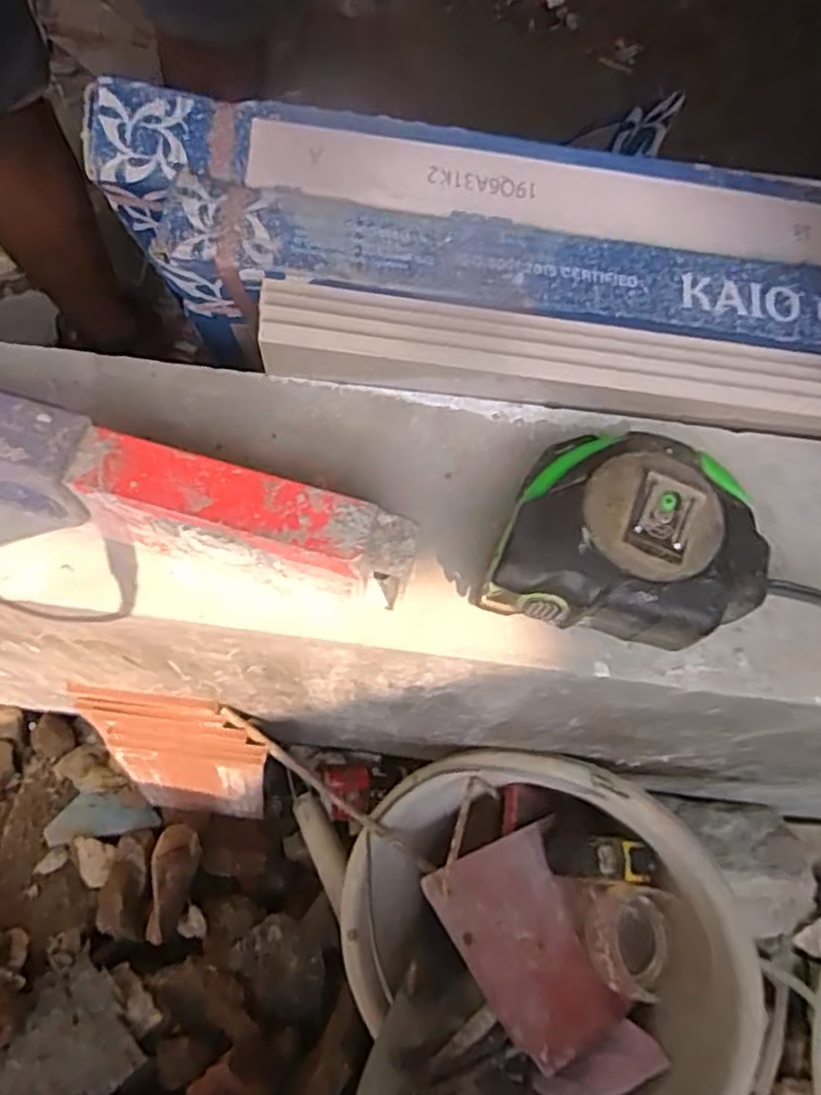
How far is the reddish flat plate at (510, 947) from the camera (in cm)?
56.3
